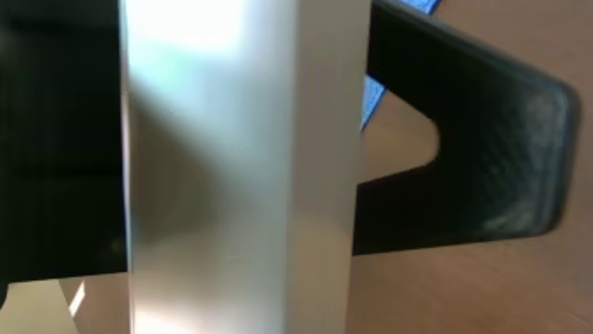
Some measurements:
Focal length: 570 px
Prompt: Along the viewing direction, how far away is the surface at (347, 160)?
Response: 2.5 inches or so.

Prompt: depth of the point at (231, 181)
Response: Somewhere near 2.2 inches.

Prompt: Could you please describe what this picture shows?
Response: A blurry close-up shows a shiny silver bar-like object running from top to bottom in front of black parts, with a brown surface and a bit of blue behind them.

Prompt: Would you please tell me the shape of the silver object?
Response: Long, straight and bar-like

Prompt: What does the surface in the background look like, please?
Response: It is a plain brown surface.

